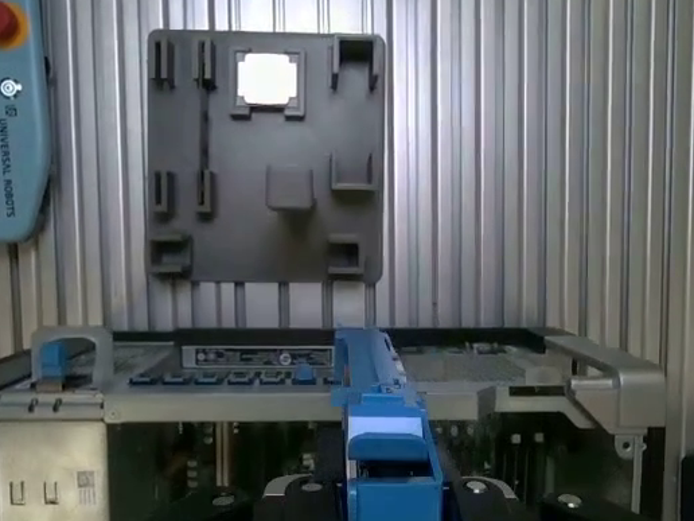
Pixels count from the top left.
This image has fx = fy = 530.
distance from the surface at (90, 418) to the surface at (144, 493): 98 mm
the surface at (90, 418)/the surface at (554, 93) closer to camera: The surface at (90, 418)
the surface at (550, 275) camera depth: 486 mm
nearer to lens (the surface at (144, 493) / the surface at (584, 65)): The surface at (144, 493)
